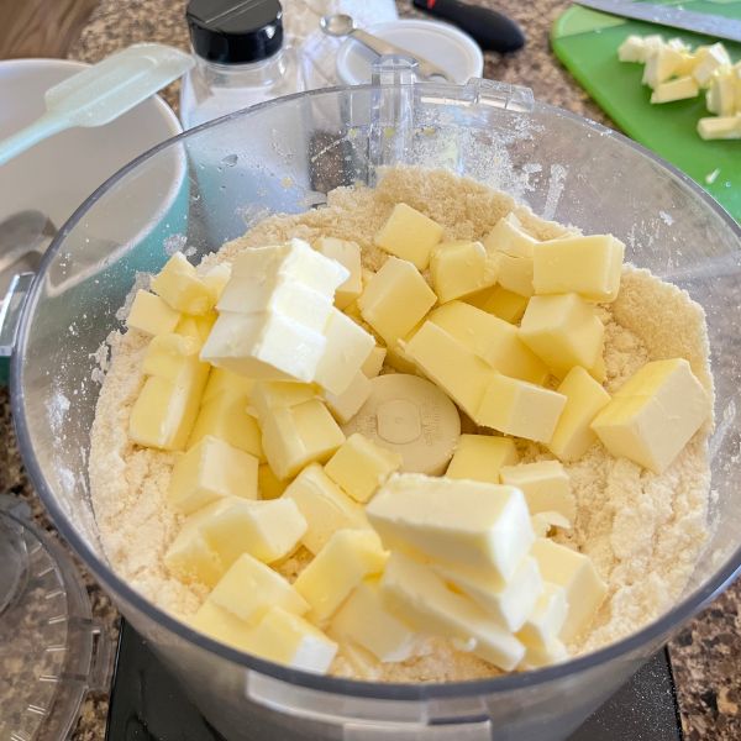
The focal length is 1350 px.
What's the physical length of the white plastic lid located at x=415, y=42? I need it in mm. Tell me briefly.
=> Tip to tip, the white plastic lid located at x=415, y=42 measures about 76 millimeters.
